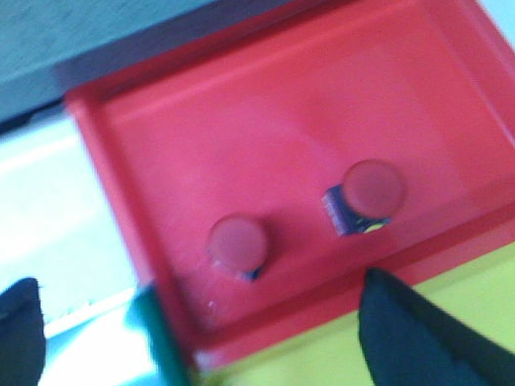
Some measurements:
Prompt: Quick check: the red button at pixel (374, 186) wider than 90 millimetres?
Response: No.

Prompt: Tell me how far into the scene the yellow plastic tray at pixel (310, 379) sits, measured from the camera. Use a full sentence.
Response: The yellow plastic tray at pixel (310, 379) lies at roughly 346 millimetres from the camera.

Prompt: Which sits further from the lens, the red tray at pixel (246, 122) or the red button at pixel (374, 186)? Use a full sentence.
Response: Out of the red button at pixel (374, 186) and the red tray at pixel (246, 122), the one further from the camera is the red tray.

